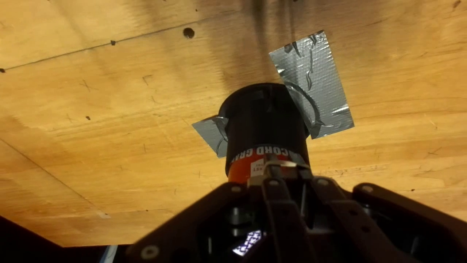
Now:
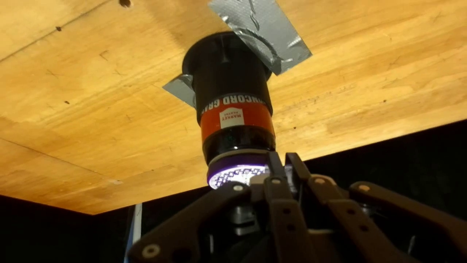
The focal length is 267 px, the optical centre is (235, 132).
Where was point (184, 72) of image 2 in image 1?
[219, 114]
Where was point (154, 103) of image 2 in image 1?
[178, 139]
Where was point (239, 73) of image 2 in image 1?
[283, 127]
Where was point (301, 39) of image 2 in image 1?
[348, 108]
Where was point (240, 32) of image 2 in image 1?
[291, 87]
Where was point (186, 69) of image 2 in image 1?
[224, 112]
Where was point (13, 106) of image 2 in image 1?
[31, 109]
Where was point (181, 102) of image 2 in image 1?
[205, 144]
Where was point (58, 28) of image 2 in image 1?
[112, 42]
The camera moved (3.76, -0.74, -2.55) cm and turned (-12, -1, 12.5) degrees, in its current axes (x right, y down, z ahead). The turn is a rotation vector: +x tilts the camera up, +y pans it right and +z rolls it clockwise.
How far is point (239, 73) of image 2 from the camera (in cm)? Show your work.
Match in image 1: (283, 127)
Lens distortion: small
Corrected for the turn = (283, 127) rotated by (12, 1, -12.5) degrees = (281, 59)
Parallax in x = 281 - 239 = 42 px
Pixels from centre = 281 - 235 = 46 px
Depth = (focal length · move right - pixels from centre · move ahead) / parallax = (267 · 3.76 - 46 · (-2.55)) / 42 = (1003.92 - (-117.3)) / 42 = 1121.22 / 42 = 26.7 cm
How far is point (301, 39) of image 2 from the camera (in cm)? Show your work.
Match in image 1: (348, 108)
Lens distortion: small
Corrected for the turn = (348, 108) rotated by (12, 1, -12.5) degrees = (345, 23)
Parallax in x = 345 - 301 = 44 px
Pixels from centre = 345 - 235 = 110 px
Depth = (focal length · move right - pixels from centre · move ahead) / parallax = (267 · 3.76 - 110 · (-2.55)) / 44 = (1003.92 - (-280.5)) / 44 = 1284.42 / 44 = 29.2 cm
